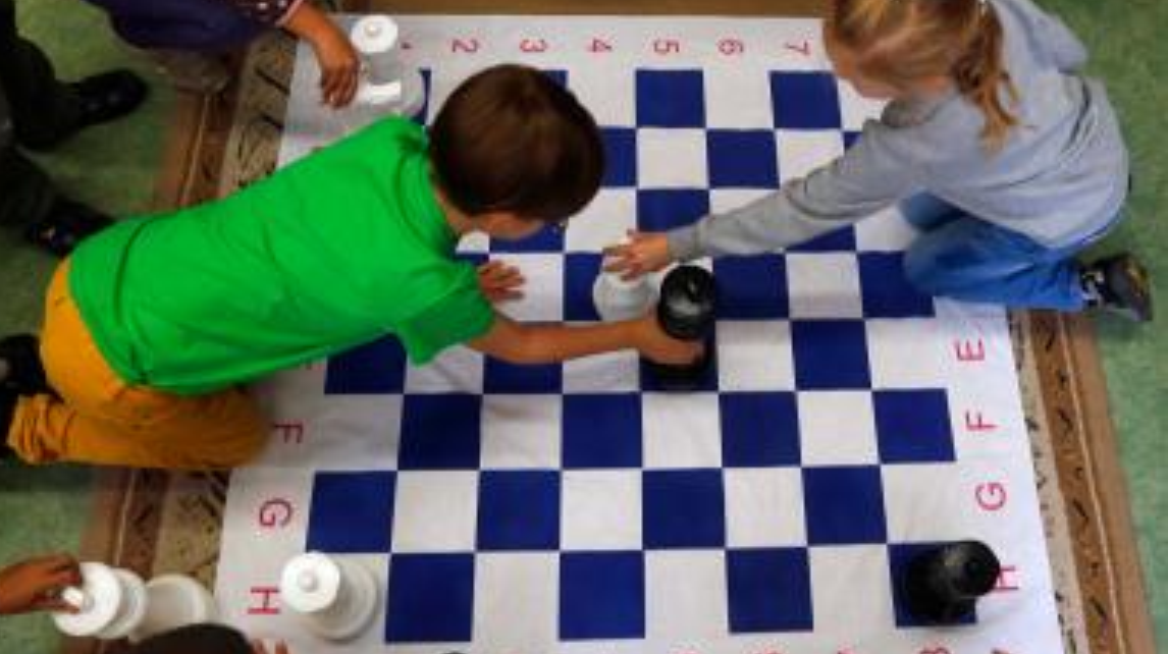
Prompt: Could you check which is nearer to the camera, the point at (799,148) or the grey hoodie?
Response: The grey hoodie.

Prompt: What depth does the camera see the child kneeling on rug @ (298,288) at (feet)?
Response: 6.7 ft.

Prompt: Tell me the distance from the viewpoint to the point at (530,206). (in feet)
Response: 6.4 ft.

